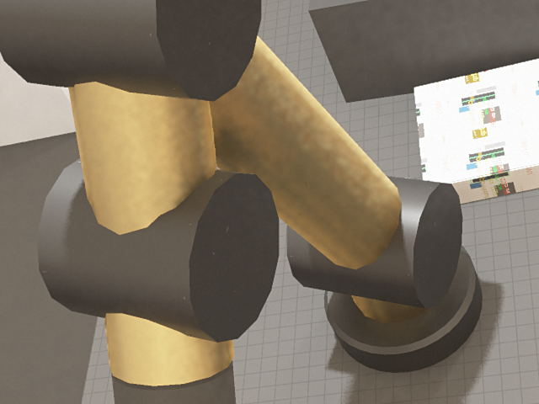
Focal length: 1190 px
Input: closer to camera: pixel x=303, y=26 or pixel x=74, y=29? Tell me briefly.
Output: The nearer one is pixel x=74, y=29.
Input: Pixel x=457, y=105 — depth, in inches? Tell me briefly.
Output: I'd say 40.8 inches.
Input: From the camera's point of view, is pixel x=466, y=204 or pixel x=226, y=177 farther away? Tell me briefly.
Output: Pixel x=466, y=204 is further.
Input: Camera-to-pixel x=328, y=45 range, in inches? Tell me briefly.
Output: It's roughly 42.1 inches from the lens.
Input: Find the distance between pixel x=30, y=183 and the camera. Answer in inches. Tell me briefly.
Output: Close to 89.8 inches.
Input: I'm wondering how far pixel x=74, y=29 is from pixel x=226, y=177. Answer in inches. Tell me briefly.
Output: roughly 4.7 inches
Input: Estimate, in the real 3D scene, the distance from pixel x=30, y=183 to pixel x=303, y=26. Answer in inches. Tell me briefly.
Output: Close to 46.5 inches.
